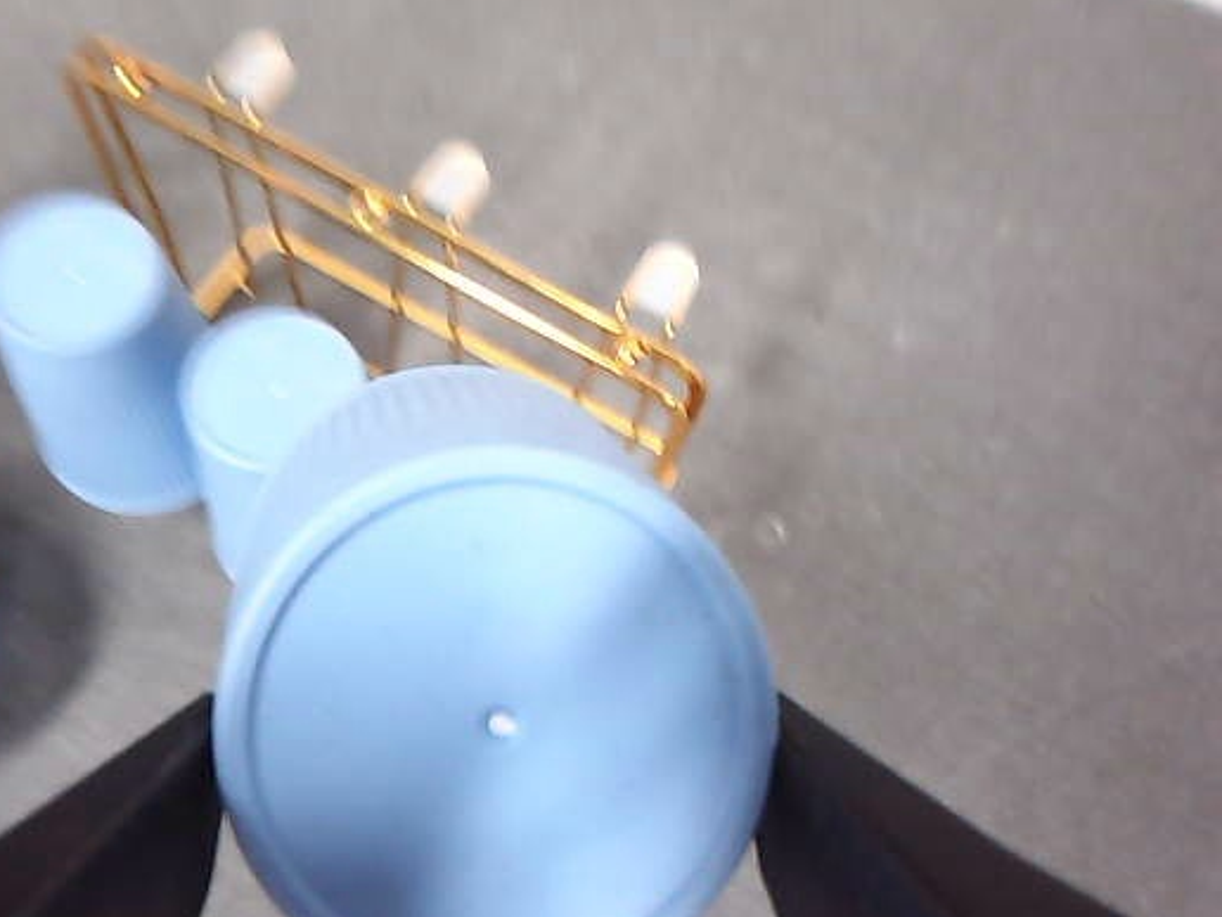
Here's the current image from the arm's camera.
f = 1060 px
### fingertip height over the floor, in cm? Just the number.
32.2

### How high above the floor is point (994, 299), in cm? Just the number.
0.0

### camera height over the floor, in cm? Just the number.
44.8

